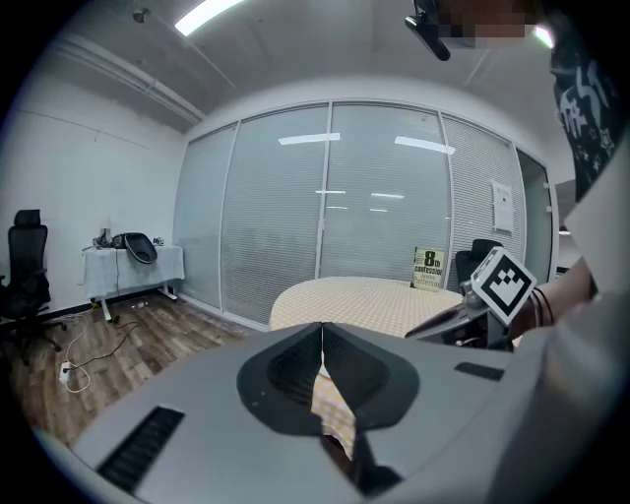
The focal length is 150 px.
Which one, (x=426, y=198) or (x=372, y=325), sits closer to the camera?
(x=372, y=325)

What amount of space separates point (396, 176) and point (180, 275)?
2684 millimetres

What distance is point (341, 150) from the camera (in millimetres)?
1142

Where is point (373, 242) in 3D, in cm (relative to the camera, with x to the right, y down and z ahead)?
(44.0, -6.7, 113.2)

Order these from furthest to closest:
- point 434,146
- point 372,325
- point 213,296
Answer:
point 213,296
point 434,146
point 372,325

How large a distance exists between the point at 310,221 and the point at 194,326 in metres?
1.609

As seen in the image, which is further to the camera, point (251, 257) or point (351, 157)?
point (251, 257)

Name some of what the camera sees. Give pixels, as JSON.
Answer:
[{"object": "desk", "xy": [129, 261]}]

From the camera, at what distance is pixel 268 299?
53.13 inches

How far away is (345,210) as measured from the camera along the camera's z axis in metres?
1.166

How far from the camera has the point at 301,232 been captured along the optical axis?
1.246 metres

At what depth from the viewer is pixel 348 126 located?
111.1 cm

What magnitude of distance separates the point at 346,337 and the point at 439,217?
1.382m

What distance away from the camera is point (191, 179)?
151.9cm

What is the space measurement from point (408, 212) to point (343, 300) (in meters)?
0.930

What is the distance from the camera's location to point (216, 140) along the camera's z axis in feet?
4.670

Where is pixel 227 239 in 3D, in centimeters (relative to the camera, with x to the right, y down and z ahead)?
(-94.0, -11.9, 141.3)

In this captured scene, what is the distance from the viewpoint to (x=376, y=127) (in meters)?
1.060
